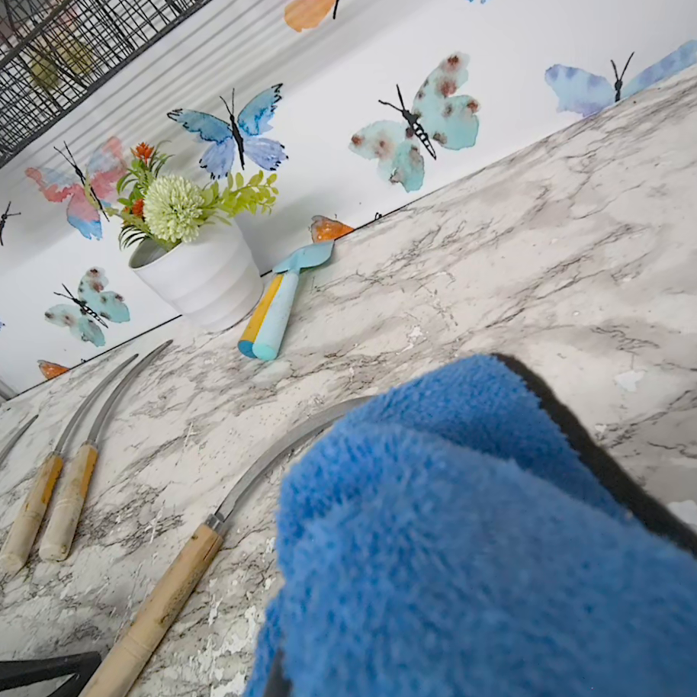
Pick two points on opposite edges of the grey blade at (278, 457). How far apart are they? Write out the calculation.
True size ≈ 13.1 cm
Edge pixels: (214, 513), (346, 399)
Size in the image = √((346 − 214)² + (513 − 399)²) = 174 px
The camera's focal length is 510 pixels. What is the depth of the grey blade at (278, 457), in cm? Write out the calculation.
Distance = focal length × true size / size in the image = 510 × 13.1 / 174 = 38.4 cm
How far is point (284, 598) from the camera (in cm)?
7.7
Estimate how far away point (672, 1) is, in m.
0.473
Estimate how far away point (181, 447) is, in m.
0.489
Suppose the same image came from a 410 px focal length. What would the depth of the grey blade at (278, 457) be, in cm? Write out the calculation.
Distance = focal length × true size / size in the image = 410 × 13.1 / 174 = 30.9 cm
